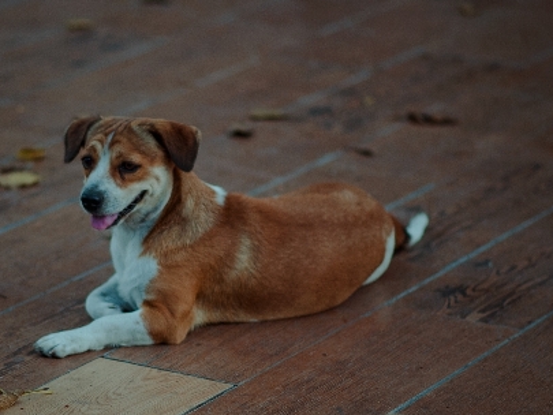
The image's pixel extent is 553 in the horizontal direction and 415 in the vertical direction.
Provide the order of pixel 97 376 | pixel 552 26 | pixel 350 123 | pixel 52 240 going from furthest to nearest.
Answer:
pixel 552 26 > pixel 350 123 > pixel 52 240 > pixel 97 376

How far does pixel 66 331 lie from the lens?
3926 mm

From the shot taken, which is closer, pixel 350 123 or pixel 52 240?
pixel 52 240

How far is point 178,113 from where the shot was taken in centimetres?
611

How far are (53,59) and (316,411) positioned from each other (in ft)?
12.5

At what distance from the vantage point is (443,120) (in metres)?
6.16

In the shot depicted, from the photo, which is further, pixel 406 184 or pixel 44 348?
pixel 406 184

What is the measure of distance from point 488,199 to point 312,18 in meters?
2.70

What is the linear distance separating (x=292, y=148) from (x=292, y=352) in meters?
1.99

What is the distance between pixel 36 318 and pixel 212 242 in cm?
64

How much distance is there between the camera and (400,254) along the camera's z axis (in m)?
4.75

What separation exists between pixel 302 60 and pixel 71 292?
298cm

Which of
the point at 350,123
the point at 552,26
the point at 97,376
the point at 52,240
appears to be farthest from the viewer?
the point at 552,26

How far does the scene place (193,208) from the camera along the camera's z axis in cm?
407

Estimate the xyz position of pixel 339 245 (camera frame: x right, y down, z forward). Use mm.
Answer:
(205, 124, 4216)

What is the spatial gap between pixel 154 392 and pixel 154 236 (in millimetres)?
606

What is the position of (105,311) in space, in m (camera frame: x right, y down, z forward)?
(-0.55, 0.34, 4.03)

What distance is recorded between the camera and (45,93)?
6340 millimetres

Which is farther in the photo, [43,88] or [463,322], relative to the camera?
[43,88]

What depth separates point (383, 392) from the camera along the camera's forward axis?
3681mm

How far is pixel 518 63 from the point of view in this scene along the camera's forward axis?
7.02 metres

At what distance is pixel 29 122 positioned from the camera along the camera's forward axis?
5959 millimetres

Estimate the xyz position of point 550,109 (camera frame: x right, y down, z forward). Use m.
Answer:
(1.34, -0.48, 6.38)
